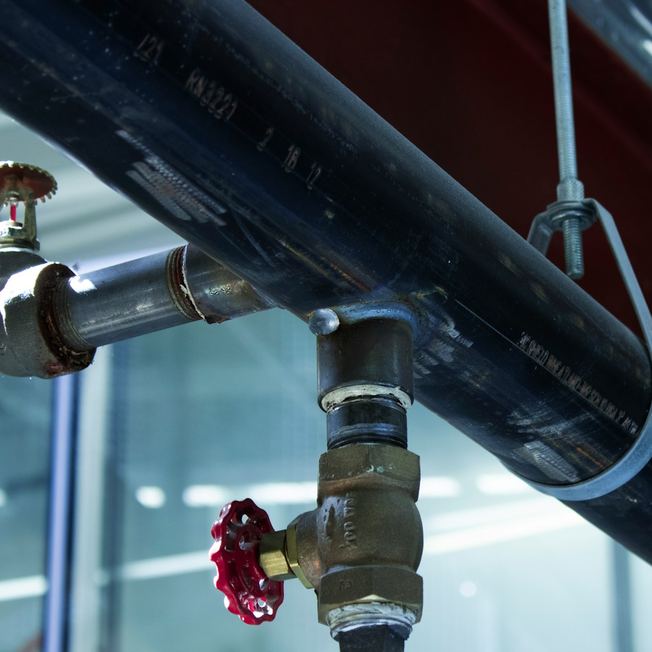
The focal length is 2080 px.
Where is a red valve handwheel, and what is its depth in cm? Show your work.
Position in the image: (245, 564)
Edge pixels: (232, 502), (255, 624)
Size in the image = sqrt((255 - 232)^2 + (624 - 502)^2) = 124 px
Real size: about 6.4 cm
Depth = focal length * real size / size in the image = 2080 * 6.4 / 124 = 107.4 cm
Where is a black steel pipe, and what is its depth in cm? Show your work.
Position in the image: (150, 297)
Edge pixels: (55, 314), (247, 283)
Size in the image = sqrt((247 - 55)^2 + (314 - 283)^2) = 194 px
Real size: about 10.1 cm
Depth = focal length * real size / size in the image = 2080 * 10.1 / 194 = 108.3 cm
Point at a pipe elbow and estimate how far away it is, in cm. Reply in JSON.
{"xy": [22, 315], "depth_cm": 109.2}
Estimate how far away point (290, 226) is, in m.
0.977
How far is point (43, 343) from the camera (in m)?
1.092
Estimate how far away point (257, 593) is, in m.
1.077
